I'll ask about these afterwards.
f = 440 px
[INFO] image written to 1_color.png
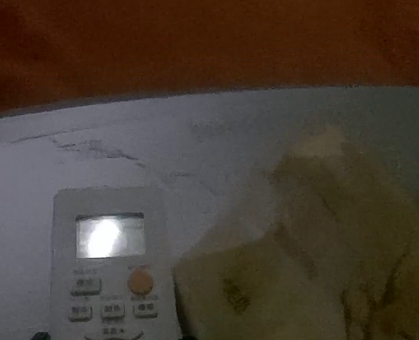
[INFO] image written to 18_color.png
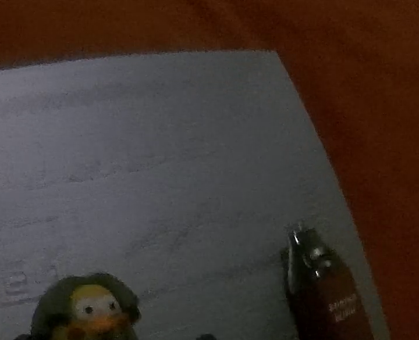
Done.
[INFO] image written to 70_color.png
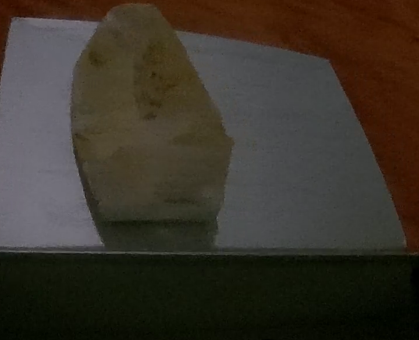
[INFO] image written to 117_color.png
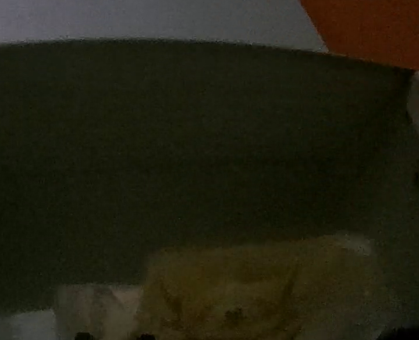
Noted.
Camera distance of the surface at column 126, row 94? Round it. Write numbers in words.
nine inches
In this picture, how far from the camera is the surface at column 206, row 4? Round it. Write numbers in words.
fifteen inches
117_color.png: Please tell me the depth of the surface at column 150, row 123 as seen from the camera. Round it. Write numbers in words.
nine inches
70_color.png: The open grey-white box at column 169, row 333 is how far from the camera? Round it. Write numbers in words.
ten inches
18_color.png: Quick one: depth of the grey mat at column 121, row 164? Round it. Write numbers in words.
eight inches
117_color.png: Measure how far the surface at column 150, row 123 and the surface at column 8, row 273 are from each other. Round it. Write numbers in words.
five inches
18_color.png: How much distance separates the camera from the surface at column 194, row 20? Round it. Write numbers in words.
thirteen inches
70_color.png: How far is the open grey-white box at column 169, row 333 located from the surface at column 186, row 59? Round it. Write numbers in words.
seven inches
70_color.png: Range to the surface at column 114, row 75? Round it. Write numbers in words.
eleven inches
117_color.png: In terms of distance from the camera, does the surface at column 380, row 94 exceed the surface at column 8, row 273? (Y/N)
Y
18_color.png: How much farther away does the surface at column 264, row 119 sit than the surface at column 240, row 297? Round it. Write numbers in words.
two inches
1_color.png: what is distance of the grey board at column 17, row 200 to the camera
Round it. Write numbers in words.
seven inches
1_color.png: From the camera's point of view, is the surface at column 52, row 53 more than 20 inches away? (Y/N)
N
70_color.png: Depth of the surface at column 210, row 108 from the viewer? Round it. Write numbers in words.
ten inches
